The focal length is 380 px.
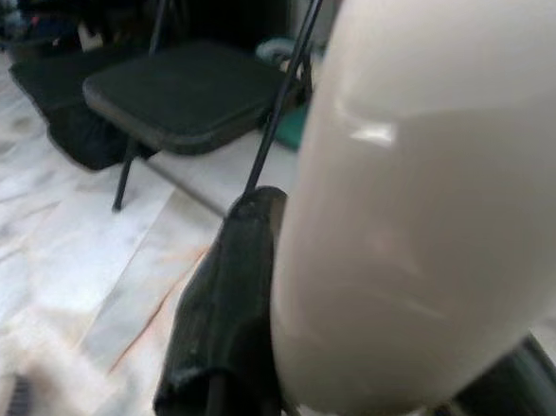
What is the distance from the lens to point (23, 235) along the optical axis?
102.3 centimetres

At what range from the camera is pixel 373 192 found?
5.7cm

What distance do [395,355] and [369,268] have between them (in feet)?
0.063

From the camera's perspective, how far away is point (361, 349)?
0.230 ft

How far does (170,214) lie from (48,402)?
0.527 meters

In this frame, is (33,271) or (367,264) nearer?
(367,264)

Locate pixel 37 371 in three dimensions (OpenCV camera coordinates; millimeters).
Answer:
(-499, 339, 789)

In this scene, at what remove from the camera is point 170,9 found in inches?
36.33

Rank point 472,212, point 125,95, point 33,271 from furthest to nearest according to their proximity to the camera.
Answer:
point 33,271
point 125,95
point 472,212

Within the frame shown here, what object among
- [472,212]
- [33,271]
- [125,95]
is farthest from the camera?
[33,271]

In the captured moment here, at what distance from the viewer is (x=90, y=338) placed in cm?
83.9

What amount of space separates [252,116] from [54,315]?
25.31 inches

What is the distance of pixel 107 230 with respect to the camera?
3.444ft

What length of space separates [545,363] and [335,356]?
0.124ft

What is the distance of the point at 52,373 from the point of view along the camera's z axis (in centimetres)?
78.6

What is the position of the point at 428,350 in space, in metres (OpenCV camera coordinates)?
(0.026, 0.025, 0.067)

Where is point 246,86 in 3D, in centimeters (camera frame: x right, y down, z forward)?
(-6.4, -25.0, 79.2)

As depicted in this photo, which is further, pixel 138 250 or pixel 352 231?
pixel 138 250

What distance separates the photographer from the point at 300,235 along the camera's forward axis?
6.8 cm

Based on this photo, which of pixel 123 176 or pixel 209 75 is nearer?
pixel 209 75

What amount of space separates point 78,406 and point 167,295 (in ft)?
0.917

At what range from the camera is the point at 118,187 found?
3.525 feet

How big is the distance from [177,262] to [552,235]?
98.7 centimetres
